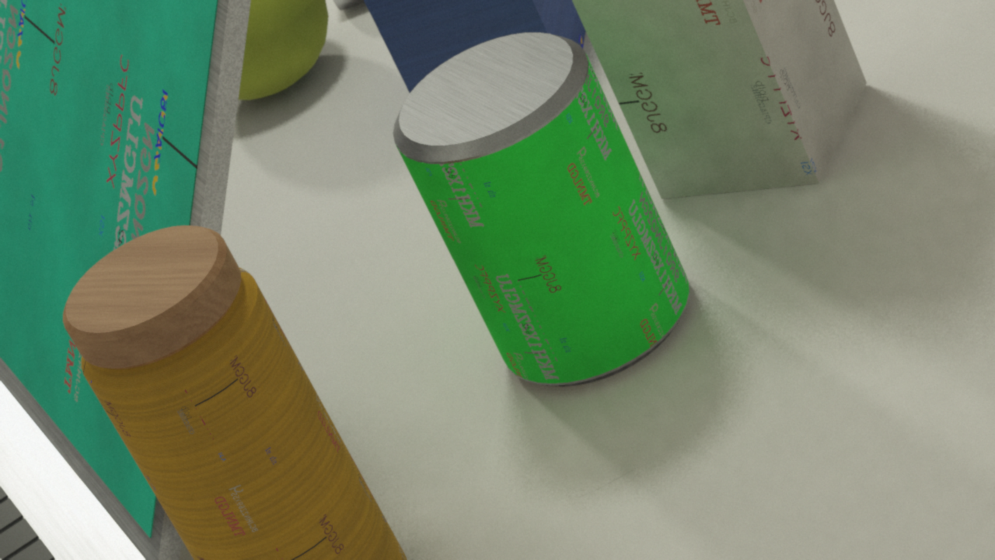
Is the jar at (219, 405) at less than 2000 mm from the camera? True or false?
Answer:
True
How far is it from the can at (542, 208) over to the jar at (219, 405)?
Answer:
151 mm
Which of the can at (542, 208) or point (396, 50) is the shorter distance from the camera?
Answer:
The can at (542, 208)
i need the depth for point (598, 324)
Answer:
1078 mm
